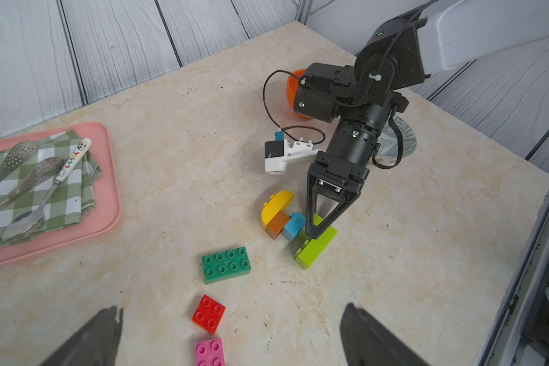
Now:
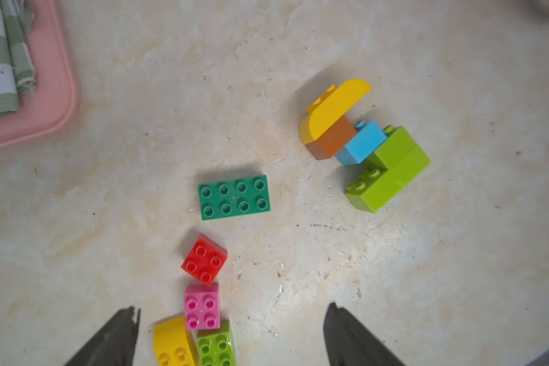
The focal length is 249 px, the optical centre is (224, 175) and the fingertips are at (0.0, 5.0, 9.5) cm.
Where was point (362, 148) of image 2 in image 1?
[294, 227]
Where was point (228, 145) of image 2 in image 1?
[218, 234]
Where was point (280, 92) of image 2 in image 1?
[245, 203]
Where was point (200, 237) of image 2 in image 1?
[204, 296]
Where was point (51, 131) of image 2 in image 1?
[101, 233]
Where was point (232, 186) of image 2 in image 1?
[224, 254]
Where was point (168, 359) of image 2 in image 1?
out of view
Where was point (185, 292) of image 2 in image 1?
[193, 349]
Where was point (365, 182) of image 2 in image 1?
[301, 247]
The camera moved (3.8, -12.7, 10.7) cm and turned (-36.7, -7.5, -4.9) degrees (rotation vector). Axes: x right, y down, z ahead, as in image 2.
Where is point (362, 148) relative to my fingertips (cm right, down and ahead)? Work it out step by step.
Same point in image 1: (294, 227)
Lens distortion: small, but non-square pixels can throw off triangulation
Depth ≈ 20.6 cm
Right of the camera = (x − centre x) × depth / focal length = (362 − 224) × 20.6 / 249 = 11.4 cm
Down from the camera = (y − centre y) × depth / focal length = (148 − 175) × 20.6 / 249 = -2.2 cm
From the fingertips = (right, down, depth) − fingertips = (11.4, -2.2, 20.6) − (0.0, 5.0, 9.5) = (11.4, -7.2, 11.1) cm
Would closing now pinch that exact spot? no
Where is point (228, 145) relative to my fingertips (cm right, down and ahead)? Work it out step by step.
Same point in image 1: (218, 234)
Lens distortion: small, but non-square pixels can throw off triangulation
Depth ≈ 23.8 cm
Right of the camera ≈ 0.4 cm
Down from the camera ≈ -2.7 cm
From the fingertips = (right, down, depth) − fingertips = (0.4, -2.7, 23.8) − (0.0, 5.0, 9.5) = (0.4, -7.7, 14.3) cm
Would closing now pinch that exact spot? no
